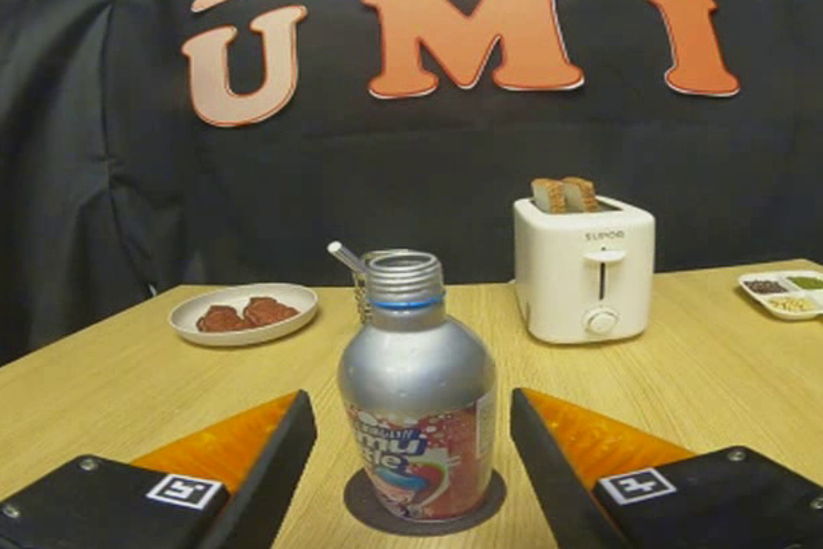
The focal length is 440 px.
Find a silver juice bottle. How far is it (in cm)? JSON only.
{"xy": [416, 387], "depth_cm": 17.4}
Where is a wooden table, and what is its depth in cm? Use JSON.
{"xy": [735, 388], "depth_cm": 27.3}
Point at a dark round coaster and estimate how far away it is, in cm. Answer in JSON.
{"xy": [427, 526], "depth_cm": 20.9}
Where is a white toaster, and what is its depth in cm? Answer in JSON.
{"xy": [582, 269], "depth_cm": 41.1}
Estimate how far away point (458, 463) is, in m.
0.19
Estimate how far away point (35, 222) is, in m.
0.80
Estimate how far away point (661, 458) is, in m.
0.09
